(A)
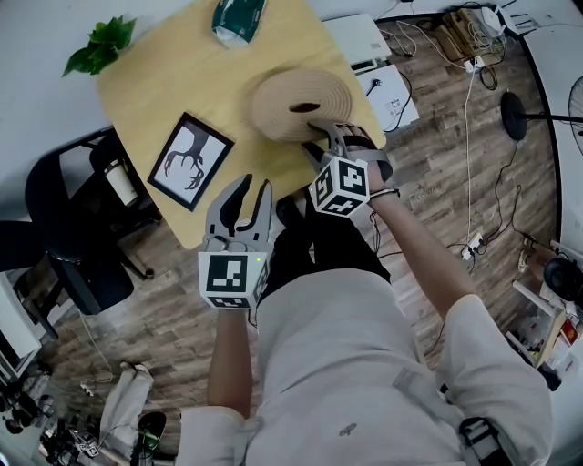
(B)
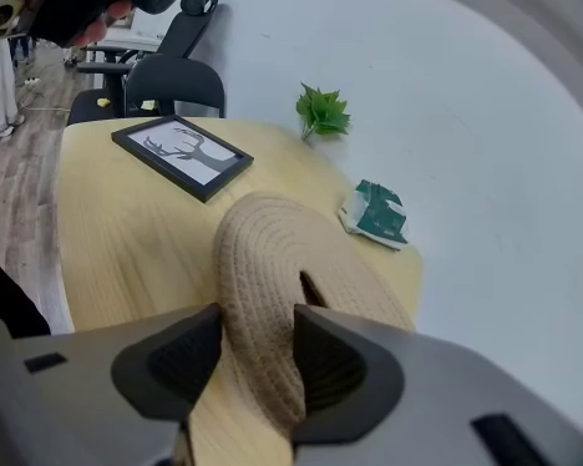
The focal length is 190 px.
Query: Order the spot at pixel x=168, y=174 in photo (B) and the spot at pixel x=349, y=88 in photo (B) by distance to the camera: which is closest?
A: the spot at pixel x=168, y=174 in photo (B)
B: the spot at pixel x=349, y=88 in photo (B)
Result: A
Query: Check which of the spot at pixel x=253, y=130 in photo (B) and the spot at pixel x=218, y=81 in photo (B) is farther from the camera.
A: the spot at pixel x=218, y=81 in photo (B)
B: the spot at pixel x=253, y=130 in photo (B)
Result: A
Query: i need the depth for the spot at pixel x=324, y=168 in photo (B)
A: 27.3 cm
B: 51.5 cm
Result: B
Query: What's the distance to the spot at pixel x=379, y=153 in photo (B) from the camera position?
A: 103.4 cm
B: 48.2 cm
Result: B
